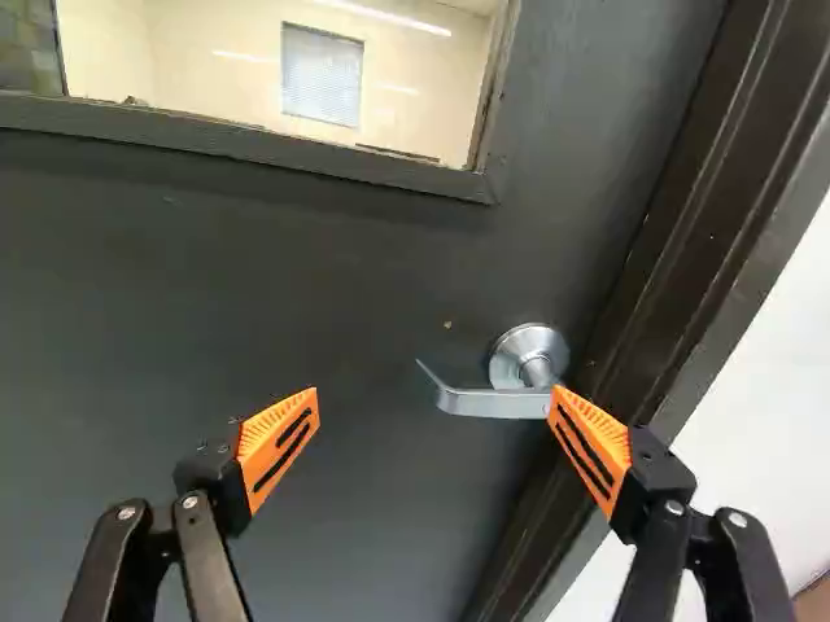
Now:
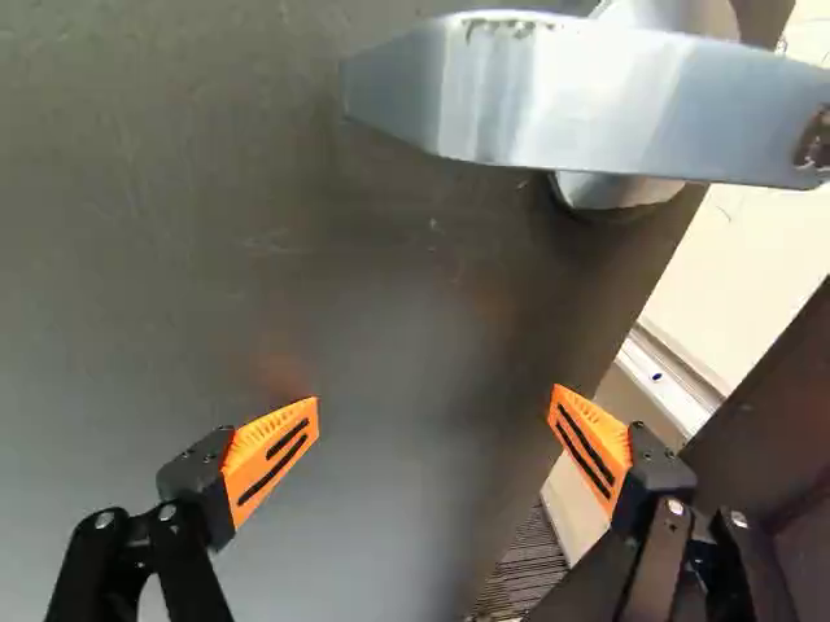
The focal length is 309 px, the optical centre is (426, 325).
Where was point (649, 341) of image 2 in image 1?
hidden
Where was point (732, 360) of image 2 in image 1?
hidden
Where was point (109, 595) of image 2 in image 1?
on the gripper
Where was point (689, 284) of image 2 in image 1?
hidden
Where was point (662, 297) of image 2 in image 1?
hidden
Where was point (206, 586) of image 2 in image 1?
on the gripper
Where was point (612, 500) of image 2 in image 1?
on the gripper
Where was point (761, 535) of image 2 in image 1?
on the gripper
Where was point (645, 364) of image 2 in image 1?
hidden
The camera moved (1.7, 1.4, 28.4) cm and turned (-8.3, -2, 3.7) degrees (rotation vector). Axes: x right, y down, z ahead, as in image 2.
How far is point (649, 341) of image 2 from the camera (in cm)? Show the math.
Same point in image 1: hidden, so can't triangulate
Depth ≈ 56.9 cm
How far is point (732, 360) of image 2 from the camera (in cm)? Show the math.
Same point in image 1: hidden, so can't triangulate
Depth ≈ 43.5 cm
